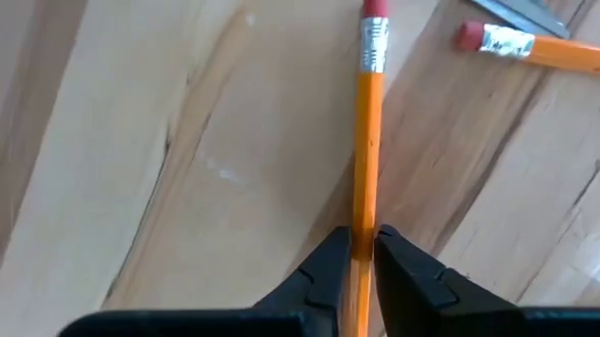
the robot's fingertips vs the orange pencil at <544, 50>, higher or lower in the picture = lower
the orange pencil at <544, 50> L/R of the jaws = right
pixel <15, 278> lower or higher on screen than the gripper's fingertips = lower
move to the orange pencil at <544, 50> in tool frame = right: 5.0 cm, up: 5.8 cm, forward: 0.7 cm
